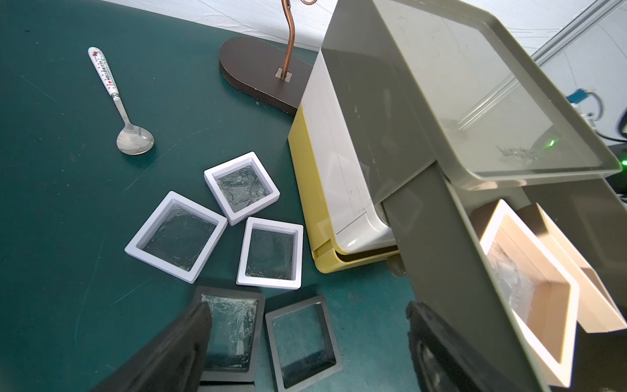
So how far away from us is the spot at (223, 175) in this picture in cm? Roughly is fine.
approximately 28 cm
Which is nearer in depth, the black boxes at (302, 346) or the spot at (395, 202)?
the spot at (395, 202)
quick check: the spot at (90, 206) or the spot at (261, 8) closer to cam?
the spot at (90, 206)
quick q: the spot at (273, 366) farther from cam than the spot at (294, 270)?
no
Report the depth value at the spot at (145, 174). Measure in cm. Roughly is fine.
approximately 25 cm
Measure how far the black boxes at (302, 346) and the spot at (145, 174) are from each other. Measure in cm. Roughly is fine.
approximately 25 cm
